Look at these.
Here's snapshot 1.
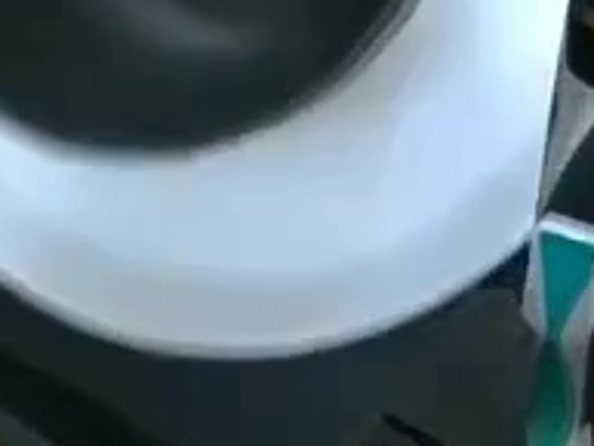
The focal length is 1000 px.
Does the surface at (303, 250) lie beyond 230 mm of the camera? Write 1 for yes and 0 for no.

1

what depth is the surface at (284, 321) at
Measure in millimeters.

The depth of the surface at (284, 321) is 298 mm.

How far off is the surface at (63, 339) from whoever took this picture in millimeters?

The scene depth at the surface at (63, 339) is 345 mm.

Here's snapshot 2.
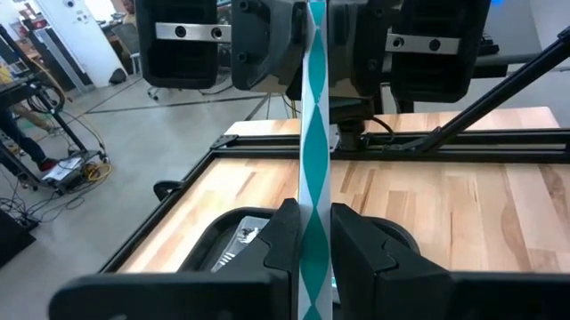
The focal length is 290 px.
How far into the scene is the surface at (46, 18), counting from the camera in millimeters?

The surface at (46, 18) sits 4364 mm from the camera.

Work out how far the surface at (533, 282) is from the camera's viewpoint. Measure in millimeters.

In this image, the depth of the surface at (533, 282) is roughly 35 mm.

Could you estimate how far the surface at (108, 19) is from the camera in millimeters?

Looking through the camera, the surface at (108, 19) is about 4648 mm away.

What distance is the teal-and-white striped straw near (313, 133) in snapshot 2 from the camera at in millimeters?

From where the picture was taken, the teal-and-white striped straw near (313, 133) in snapshot 2 is about 105 mm away.

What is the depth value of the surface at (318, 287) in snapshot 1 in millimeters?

The estimated depth of the surface at (318, 287) in snapshot 1 from the camera is 297 mm.

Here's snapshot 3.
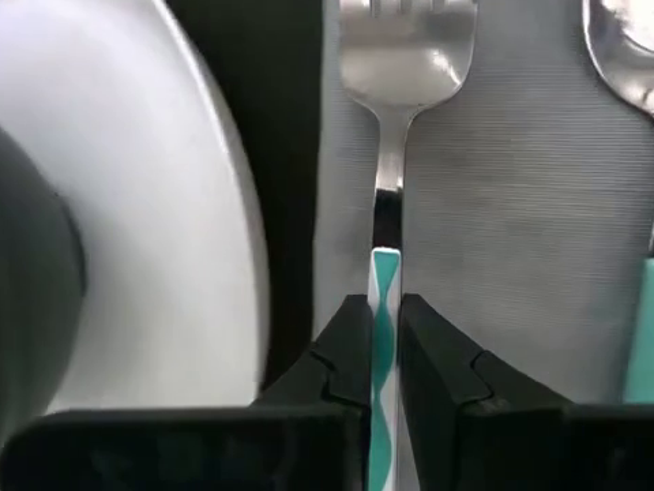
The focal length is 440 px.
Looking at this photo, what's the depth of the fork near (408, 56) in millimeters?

The fork near (408, 56) is at a depth of 100 mm.

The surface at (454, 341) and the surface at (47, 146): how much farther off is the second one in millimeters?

Measured from the camera, the surface at (47, 146) sits behind the surface at (454, 341) by 97 mm.

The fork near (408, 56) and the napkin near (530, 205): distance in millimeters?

In the real scene, the fork near (408, 56) and the napkin near (530, 205) are separated by 44 mm, point to point.

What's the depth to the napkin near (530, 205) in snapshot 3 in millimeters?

In camera coordinates, the napkin near (530, 205) in snapshot 3 has a depth of 100 mm.

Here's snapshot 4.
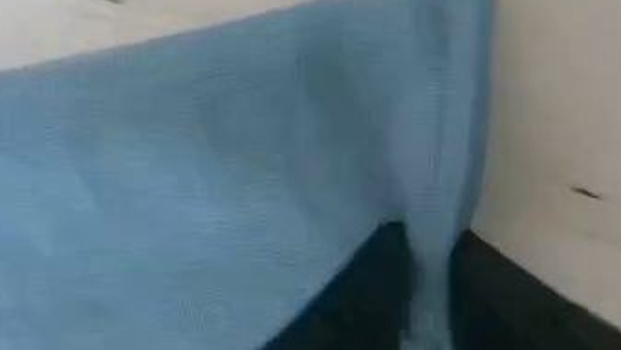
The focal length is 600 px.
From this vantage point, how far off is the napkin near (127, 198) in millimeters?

The napkin near (127, 198) lies at roughly 125 mm from the camera.

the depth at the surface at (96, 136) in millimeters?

The surface at (96, 136) appears at a camera distance of 125 mm.

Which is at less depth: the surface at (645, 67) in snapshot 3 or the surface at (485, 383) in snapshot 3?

Of the surface at (645, 67) in snapshot 3 and the surface at (485, 383) in snapshot 3, the one in front from the camera's view is the surface at (485, 383) in snapshot 3.

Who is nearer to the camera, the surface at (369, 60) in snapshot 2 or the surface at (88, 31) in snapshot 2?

The surface at (369, 60) in snapshot 2 and the surface at (88, 31) in snapshot 2 differ in depth, and the closer of them is the surface at (369, 60) in snapshot 2.

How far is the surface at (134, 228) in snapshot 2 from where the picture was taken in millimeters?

The camera is separated from the surface at (134, 228) in snapshot 2 by 2045 mm.

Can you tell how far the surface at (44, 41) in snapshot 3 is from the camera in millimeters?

Along the camera's viewing axis, the surface at (44, 41) in snapshot 3 is 164 mm out.

